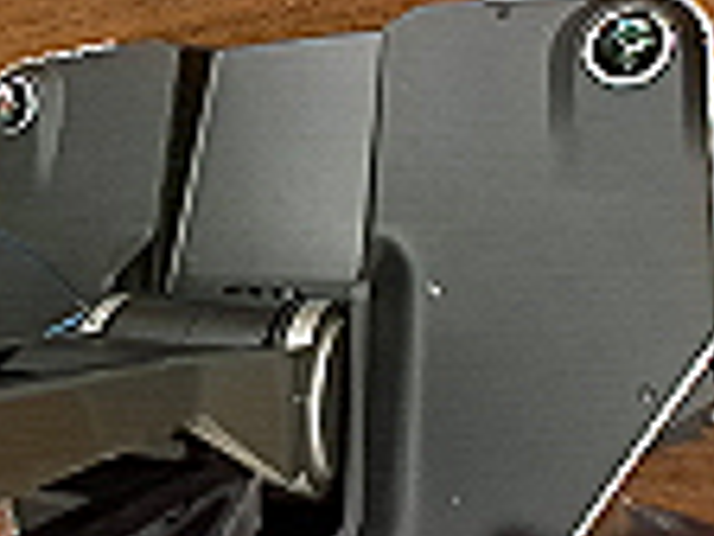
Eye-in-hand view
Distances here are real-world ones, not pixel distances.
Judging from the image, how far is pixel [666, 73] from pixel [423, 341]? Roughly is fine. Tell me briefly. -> Roughly 24 centimeters in a straight line.
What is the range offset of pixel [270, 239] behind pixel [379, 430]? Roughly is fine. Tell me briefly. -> Something like 10 centimeters.
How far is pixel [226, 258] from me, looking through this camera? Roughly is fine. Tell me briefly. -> Roughly 50 centimeters from the viewpoint.
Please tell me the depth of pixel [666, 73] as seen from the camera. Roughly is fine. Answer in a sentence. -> I'd say 39 centimeters.
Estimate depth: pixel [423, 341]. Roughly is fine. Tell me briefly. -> Depth: 40 centimeters.
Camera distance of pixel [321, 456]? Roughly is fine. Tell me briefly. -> Somewhere near 34 centimeters.
